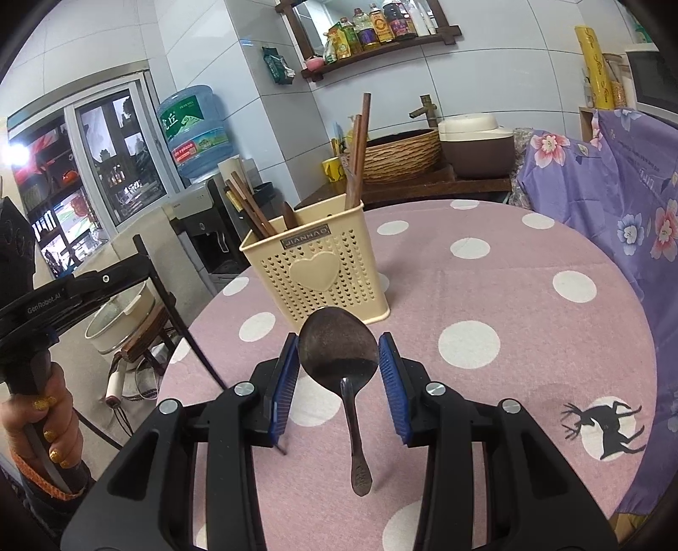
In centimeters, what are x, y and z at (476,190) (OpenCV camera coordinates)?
(40.7, -24.6, 67.2)

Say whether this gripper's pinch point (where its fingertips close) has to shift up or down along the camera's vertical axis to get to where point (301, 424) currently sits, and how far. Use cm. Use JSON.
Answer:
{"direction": "down", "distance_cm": 12.2}

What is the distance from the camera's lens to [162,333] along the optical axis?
22.69 inches

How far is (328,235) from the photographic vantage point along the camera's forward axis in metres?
0.268

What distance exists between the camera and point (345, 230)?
26.6 centimetres

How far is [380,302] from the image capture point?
32.6cm

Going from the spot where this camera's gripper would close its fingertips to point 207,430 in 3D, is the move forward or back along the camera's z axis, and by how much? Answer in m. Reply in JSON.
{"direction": "back", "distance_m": 0.066}

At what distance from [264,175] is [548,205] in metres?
1.068

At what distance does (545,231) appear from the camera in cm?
35.8

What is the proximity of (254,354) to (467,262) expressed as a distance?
0.350m

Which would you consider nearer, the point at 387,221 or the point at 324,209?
the point at 324,209

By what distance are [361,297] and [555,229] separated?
384 mm

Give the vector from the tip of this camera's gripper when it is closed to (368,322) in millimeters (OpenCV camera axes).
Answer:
(36, 28, 207)

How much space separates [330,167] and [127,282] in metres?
1.117

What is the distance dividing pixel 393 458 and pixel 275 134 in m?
1.058

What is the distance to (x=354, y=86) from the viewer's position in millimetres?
1008

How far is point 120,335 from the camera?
512 mm

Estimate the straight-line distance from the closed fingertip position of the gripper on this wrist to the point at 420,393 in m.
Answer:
0.057

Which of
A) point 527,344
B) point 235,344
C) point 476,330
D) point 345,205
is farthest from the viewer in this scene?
point 235,344

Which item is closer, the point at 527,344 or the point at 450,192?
the point at 527,344

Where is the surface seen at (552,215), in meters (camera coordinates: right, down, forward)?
(0.582, -0.159, 0.524)

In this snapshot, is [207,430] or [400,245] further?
[400,245]

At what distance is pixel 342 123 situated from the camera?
115.2 cm

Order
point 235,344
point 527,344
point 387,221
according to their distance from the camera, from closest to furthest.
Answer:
point 527,344 < point 235,344 < point 387,221

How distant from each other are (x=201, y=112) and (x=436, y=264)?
1.002 metres

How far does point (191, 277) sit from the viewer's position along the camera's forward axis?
1.094 meters

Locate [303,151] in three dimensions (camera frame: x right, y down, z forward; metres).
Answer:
(-0.160, -0.538, 1.060)
